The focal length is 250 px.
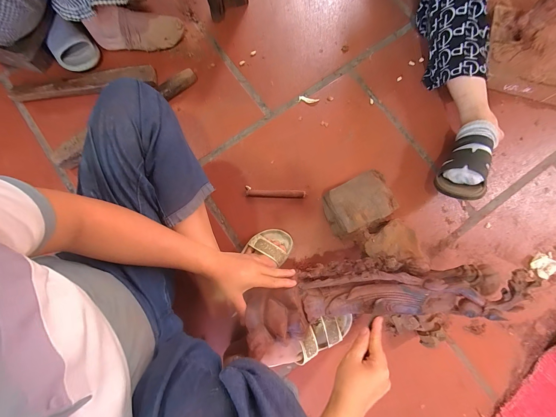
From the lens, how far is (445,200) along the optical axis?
0.607 m

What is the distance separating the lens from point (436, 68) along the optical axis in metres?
0.613

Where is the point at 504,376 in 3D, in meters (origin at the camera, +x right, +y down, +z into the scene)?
(0.498, 0.369, 0.539)

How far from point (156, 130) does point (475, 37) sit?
71.5 centimetres

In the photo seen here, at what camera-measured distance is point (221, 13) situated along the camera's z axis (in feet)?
2.286

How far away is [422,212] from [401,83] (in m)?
0.352

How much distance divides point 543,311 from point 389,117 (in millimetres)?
577

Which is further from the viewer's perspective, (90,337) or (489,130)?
(489,130)

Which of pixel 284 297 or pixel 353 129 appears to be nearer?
pixel 284 297

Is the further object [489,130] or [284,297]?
[489,130]

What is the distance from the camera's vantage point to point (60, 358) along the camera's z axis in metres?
0.193

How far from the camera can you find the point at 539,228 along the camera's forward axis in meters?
0.595

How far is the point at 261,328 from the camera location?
41.7 centimetres

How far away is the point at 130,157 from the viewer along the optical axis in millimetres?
357

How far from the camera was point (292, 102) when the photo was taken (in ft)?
2.153

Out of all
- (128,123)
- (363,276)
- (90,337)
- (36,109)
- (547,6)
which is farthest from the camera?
(36,109)

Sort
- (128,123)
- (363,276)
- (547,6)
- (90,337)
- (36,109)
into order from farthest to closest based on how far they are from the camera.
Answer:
(36,109) > (547,6) > (363,276) > (128,123) > (90,337)

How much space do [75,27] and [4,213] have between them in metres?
0.651

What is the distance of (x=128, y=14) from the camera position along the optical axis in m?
0.607

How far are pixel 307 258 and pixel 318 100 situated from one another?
0.416 meters

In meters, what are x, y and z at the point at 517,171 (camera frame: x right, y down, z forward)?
(0.604, -0.094, 0.619)

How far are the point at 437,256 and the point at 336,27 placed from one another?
0.662 metres

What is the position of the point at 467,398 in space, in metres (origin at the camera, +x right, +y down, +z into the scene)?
(0.411, 0.412, 0.532)
